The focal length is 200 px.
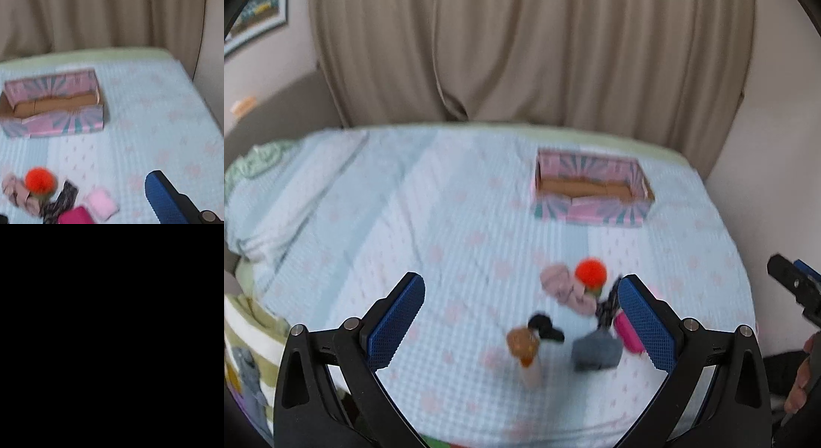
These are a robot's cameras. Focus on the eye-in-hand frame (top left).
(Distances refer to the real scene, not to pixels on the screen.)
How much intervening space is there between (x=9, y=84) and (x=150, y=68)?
0.540m

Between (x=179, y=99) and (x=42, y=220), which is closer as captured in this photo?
(x=42, y=220)

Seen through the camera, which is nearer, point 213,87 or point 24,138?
point 24,138

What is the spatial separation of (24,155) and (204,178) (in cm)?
49.8

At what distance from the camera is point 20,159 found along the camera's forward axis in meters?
0.504

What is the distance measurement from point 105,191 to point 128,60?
1.848 feet

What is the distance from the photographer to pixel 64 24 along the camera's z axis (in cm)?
86.7

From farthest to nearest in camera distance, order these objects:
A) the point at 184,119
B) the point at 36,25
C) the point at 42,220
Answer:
the point at 36,25 > the point at 184,119 > the point at 42,220

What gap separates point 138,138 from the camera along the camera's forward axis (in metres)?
0.562

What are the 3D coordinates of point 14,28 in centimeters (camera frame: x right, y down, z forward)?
(-43.1, -39.8, 79.7)

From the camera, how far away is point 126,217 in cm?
40.7

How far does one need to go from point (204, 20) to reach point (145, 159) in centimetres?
73.2

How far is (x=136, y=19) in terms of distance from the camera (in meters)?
0.916

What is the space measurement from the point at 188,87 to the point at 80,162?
48.4cm

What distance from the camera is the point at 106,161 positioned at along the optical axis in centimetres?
51.1

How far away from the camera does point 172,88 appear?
71.5cm

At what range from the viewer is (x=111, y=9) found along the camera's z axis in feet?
2.833

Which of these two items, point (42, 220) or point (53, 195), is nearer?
point (42, 220)

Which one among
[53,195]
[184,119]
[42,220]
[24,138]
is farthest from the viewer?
[184,119]

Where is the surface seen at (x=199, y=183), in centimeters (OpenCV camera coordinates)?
(23.5, 17.5, 46.3)

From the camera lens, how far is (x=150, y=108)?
0.642m

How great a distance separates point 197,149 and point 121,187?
24.6 cm

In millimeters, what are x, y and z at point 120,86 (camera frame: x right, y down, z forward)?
(30, -89, 718)
